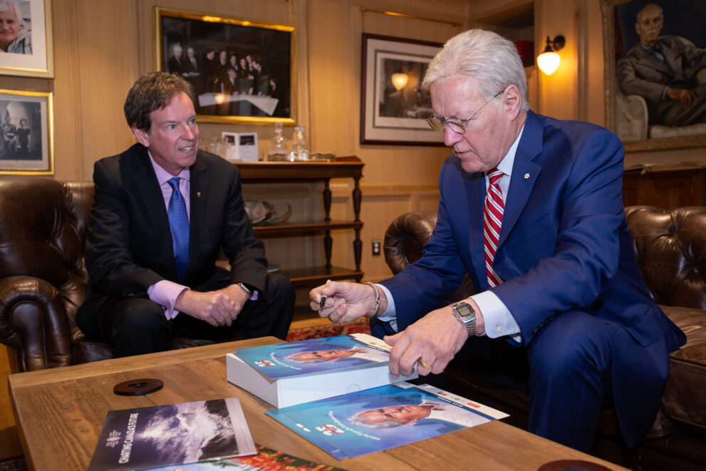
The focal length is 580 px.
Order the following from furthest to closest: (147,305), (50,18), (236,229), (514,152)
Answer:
(50,18) → (236,229) → (147,305) → (514,152)

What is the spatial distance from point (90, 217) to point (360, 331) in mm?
1956

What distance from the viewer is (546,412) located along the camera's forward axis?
1.17 metres

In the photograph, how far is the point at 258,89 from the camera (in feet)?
16.1

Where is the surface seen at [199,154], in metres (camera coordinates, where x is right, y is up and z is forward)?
(-0.67, 0.35, 2.55)

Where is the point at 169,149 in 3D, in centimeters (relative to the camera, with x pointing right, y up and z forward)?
(-73, 34, 232)

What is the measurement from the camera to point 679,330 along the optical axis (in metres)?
1.54

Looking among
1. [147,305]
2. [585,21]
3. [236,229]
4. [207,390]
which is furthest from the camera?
[585,21]

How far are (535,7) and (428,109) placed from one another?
1.38m

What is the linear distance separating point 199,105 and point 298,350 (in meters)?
3.75

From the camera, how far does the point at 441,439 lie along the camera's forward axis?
2.97 ft

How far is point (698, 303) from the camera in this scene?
2170 millimetres

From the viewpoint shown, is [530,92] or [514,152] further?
[530,92]

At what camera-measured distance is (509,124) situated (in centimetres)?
154

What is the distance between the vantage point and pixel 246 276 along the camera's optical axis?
2275mm

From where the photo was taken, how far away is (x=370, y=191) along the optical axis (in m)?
5.62

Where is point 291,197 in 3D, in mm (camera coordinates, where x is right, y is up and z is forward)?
(-546, 339, 5156)

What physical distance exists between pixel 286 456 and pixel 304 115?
459cm

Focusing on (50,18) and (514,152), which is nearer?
(514,152)

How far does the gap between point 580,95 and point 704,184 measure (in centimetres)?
173

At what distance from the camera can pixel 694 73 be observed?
4.51 meters

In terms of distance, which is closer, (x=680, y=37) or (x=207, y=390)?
(x=207, y=390)

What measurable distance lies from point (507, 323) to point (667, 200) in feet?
11.3
